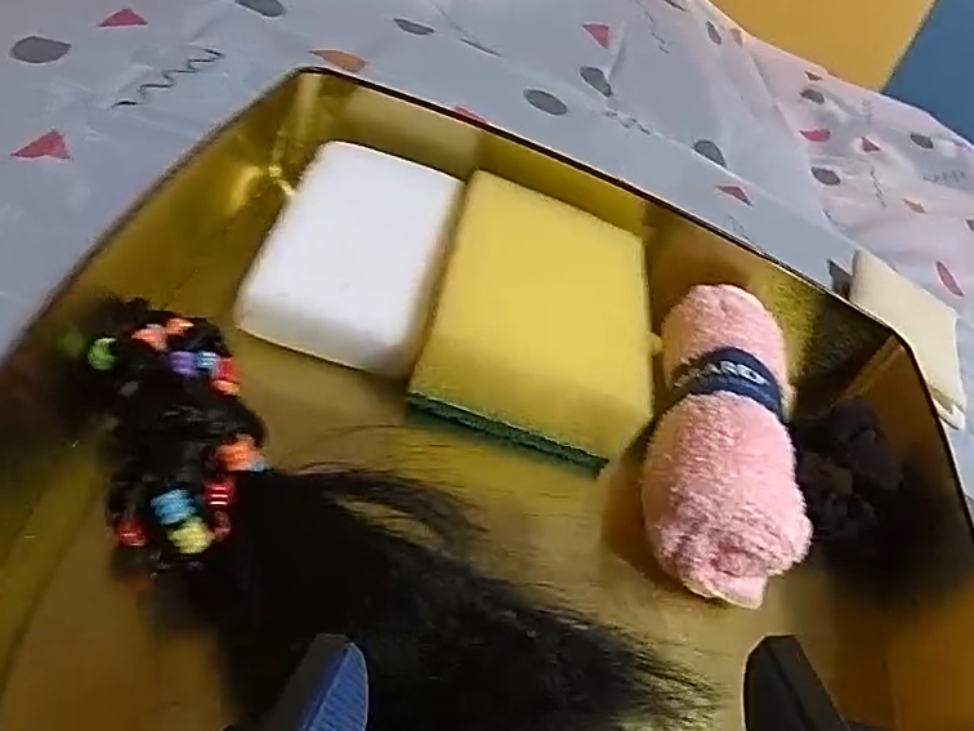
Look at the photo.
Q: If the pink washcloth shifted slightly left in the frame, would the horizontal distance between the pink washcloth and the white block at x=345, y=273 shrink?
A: yes
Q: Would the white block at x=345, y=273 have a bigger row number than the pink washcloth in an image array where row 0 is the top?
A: no
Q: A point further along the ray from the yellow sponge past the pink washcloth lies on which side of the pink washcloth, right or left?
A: right
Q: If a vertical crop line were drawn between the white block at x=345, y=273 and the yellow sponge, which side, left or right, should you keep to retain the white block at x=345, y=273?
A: left
